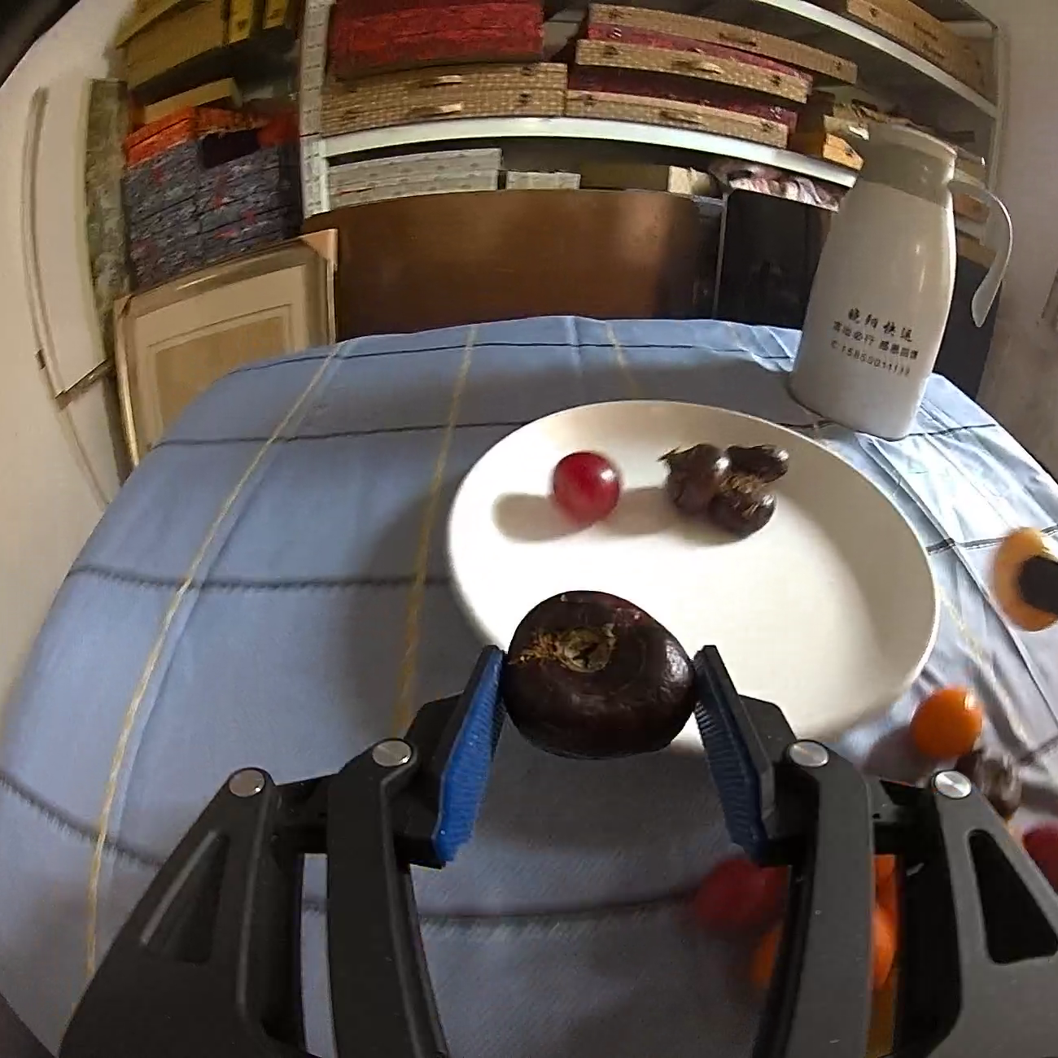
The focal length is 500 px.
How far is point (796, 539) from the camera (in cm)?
28.5
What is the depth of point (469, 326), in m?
0.533
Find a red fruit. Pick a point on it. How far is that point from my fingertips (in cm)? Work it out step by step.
Where the fingertips would meet: at (597, 666), depth ≈ 13.1 cm
Red fruit: at (584, 486), depth ≈ 26.4 cm
Forward = object depth - fingertip depth = 26.4 - 13.1 = 13.3 cm
Right of the fingertips ≈ -0.7 cm
Down from the fingertips ≈ -6.1 cm
Total distance = sqrt(forward^2 + right^2 + down^2) = sqrt(13.3^2 + (-0.7)^2 + (-6.1)^2) = 14.6 cm
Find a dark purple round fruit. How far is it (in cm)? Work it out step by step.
Location: (598, 684)
Edges: (502, 675), (695, 675)
Span in the image = 695 - 502 = 193 px
Actual span ≈ 4.5 cm
Distance = focal length * actual span / span in the image = 500 * 4.5 / 193 = 11.7 cm
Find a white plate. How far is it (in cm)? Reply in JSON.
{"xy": [810, 601], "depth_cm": 25.0}
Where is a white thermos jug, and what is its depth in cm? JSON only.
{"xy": [883, 285], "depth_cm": 33.7}
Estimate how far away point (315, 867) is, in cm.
13.5
